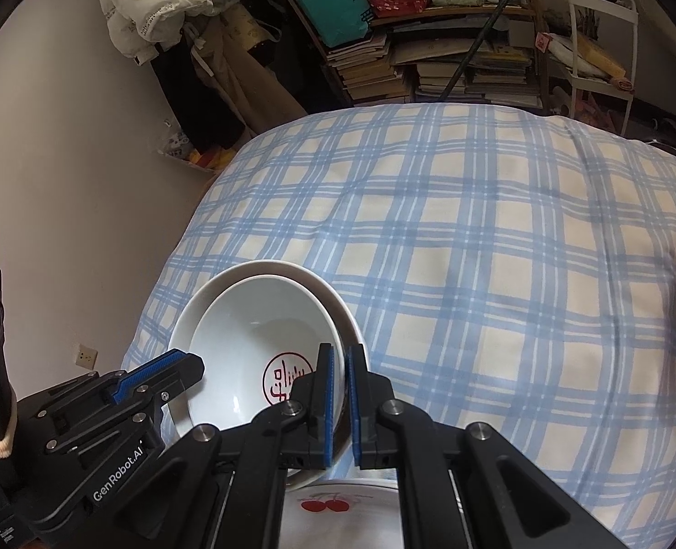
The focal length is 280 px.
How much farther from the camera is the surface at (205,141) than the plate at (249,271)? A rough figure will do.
About 26 inches further away.

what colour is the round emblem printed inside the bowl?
the round emblem is red.

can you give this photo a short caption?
gripper holding a bowl over a checked cloth

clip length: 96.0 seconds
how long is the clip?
96.0 seconds

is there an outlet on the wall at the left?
yes, there is

